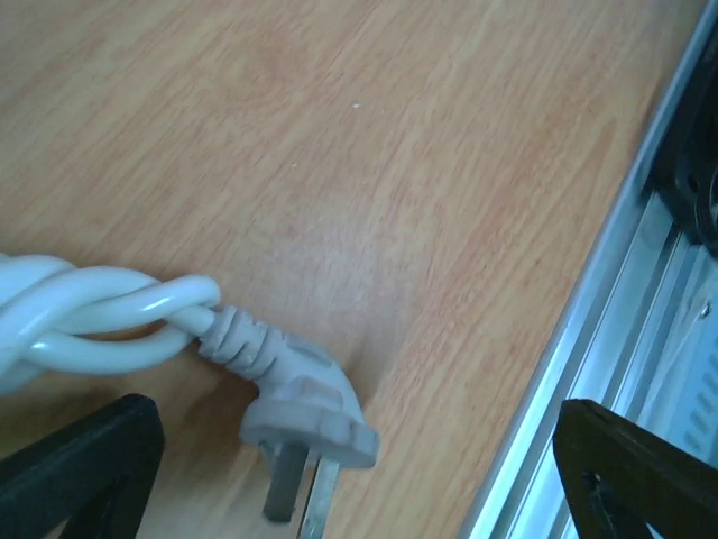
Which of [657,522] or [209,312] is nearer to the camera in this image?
[657,522]

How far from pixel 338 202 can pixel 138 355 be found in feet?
0.218

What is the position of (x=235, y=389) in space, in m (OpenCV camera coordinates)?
(-0.031, 0.032, 0.113)

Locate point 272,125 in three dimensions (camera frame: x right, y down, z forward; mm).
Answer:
(-23, -38, 119)

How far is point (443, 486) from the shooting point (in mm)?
146

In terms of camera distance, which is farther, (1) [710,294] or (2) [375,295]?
(1) [710,294]

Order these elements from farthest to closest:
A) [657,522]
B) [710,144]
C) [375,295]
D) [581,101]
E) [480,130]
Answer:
1. [710,144]
2. [581,101]
3. [480,130]
4. [375,295]
5. [657,522]

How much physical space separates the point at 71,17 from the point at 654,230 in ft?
0.781

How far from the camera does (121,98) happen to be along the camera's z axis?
0.101 meters

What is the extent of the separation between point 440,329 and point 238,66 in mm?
99

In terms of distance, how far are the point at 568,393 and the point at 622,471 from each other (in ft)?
0.379

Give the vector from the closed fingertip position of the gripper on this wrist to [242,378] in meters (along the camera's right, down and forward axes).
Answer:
(-0.030, -0.005, 0.018)

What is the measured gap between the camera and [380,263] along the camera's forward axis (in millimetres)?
135

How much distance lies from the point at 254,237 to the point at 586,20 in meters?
0.178

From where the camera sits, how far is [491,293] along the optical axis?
0.158 meters

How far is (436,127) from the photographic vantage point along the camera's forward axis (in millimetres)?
147

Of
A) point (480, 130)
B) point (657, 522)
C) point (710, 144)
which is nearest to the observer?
point (657, 522)

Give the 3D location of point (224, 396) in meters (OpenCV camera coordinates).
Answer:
(-0.033, 0.033, 0.111)

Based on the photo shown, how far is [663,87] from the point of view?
22.1 centimetres

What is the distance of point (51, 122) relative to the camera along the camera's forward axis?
94 millimetres

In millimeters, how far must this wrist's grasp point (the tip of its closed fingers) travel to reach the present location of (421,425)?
54

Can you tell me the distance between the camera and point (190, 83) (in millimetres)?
109

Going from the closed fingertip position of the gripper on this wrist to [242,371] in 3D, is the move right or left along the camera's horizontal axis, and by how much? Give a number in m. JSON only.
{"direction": "left", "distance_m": 0.027}

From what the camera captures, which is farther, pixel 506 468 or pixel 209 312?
pixel 506 468

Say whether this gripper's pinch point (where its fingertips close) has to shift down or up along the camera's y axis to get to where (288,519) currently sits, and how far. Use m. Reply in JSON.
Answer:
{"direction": "down", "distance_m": 0.017}

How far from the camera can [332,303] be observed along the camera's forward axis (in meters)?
0.127

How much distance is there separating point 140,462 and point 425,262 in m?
0.096
